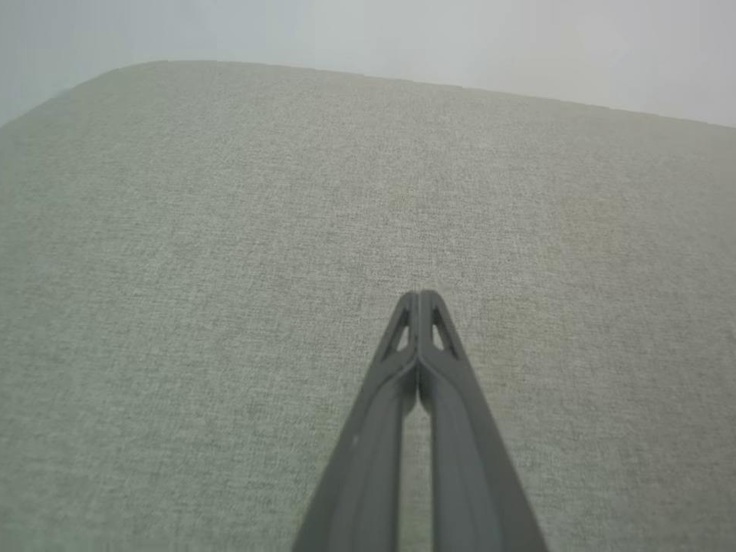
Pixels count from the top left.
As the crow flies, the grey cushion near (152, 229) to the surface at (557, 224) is 217 mm.
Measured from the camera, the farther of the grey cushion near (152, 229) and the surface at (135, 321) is the grey cushion near (152, 229).
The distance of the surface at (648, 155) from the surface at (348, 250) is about 258 mm.
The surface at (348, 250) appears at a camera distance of 188 mm.
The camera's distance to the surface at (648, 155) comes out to 267 mm.
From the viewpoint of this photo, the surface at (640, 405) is 137 mm away.
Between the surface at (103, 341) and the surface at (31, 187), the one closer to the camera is the surface at (103, 341).
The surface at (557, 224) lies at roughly 202 mm from the camera.
